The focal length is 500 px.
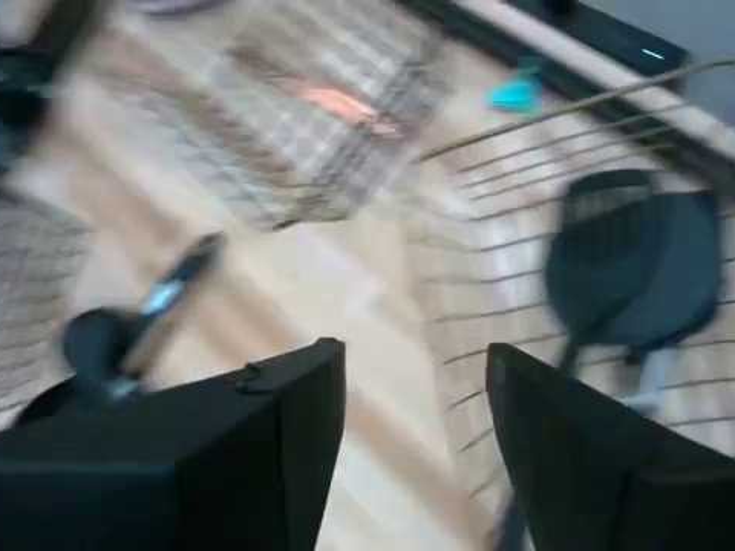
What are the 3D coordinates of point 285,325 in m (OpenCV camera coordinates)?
(-0.082, 0.050, 0.500)

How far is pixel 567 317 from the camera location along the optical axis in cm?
38.2

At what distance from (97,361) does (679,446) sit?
1.878 ft

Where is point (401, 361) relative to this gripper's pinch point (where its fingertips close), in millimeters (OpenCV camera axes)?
(20, 60, 346)

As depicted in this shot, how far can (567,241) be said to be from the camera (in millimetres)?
398

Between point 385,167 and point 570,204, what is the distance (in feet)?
0.561

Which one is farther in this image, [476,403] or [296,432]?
[476,403]

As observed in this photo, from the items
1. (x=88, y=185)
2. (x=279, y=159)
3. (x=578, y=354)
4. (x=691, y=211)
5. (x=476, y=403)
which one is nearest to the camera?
(x=691, y=211)

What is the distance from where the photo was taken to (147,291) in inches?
22.29

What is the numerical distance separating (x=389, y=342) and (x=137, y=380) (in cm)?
29.7

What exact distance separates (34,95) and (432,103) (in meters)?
0.516

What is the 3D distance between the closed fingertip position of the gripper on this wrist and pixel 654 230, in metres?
0.310

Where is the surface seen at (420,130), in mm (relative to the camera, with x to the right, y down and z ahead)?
(50, -136, 467)

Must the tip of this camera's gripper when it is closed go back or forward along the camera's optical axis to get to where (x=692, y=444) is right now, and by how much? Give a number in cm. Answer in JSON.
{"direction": "back", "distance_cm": 4.6}

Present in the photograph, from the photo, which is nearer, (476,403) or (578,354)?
(578,354)

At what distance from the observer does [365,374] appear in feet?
1.529

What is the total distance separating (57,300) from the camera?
0.616m

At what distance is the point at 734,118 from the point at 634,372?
217mm

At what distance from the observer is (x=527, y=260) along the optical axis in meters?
0.424

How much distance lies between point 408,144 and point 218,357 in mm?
293

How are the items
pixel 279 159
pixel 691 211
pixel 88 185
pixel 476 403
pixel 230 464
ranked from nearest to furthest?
pixel 230 464 < pixel 691 211 < pixel 476 403 < pixel 279 159 < pixel 88 185

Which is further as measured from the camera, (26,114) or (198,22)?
(26,114)

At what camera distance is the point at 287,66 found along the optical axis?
52.5cm

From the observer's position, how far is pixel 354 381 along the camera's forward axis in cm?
46.9

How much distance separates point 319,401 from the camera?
77 millimetres

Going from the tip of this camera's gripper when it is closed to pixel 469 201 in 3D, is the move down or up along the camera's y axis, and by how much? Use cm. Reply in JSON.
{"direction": "up", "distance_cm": 8.6}

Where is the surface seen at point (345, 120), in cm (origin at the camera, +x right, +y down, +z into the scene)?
(-2.2, -15.5, 49.5)
